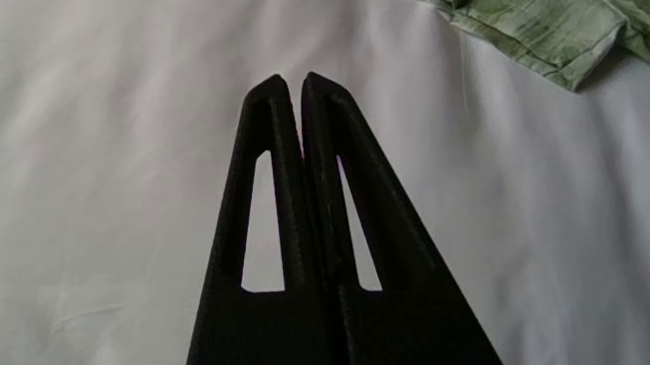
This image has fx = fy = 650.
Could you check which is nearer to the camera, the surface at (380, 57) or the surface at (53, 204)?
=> the surface at (53, 204)
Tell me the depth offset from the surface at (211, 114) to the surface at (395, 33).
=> 5.4 centimetres
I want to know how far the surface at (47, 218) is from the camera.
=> 29.7 centimetres
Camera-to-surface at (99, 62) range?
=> 34.9 centimetres
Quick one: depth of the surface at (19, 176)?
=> 30.6 centimetres
